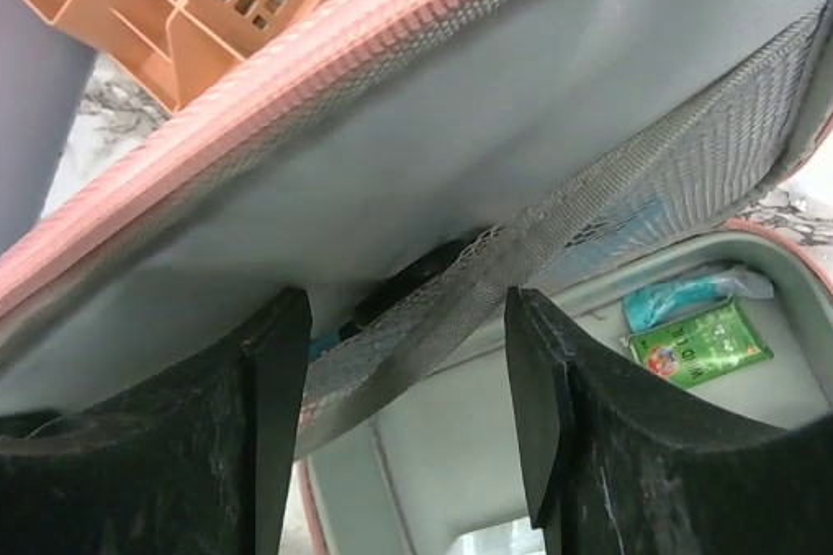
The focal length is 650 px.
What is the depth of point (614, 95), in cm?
11.6
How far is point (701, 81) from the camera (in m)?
0.121
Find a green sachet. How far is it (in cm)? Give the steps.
Position in the image: (693, 349)
Edges: (689, 318), (710, 378)
Apparent span = sqrt((710 - 689)^2 + (378 - 318)^2) = 64 px
True span ≈ 3.1 cm
Depth = focal length * true span / apparent span = 650 * 3.1 / 64 = 31.5 cm
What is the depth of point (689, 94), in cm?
12.5
